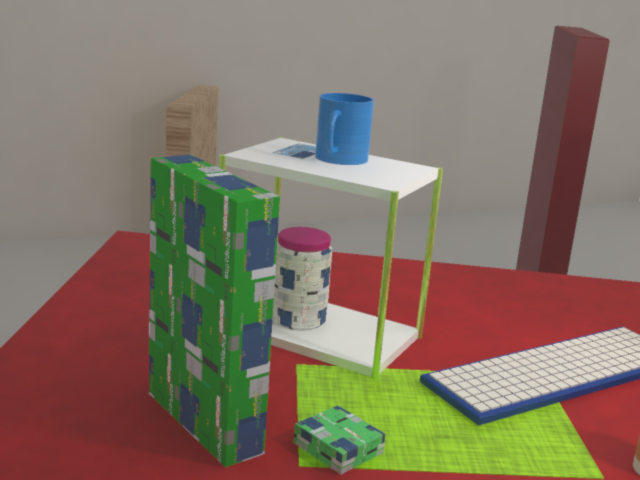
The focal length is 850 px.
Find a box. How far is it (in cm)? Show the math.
Position in the image: (212, 303)
Opposite edges: (207, 449), (215, 166)
Size in pixels = √((215 - 207)² + (449 - 166)²) = 283 px
Actual size ≈ 34.3 cm
Distance = focal length · actual size / size in pixels = 850 · 34.3 / 283 = 103.0 cm
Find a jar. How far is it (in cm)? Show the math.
Position in the image: (302, 278)
Opposite edges: (299, 329), (305, 227)
Size in pixels = √((305 - 299)² + (329 - 227)²) = 102 px
Actual size ≈ 16.2 cm
Distance = focal length · actual size / size in pixels = 850 · 16.2 / 102 = 135.0 cm
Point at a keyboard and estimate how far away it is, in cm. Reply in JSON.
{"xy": [538, 375], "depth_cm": 124.5}
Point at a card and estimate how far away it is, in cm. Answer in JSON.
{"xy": [297, 151], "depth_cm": 131.8}
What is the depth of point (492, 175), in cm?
437.4
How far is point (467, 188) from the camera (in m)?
4.34
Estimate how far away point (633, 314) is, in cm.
153.8
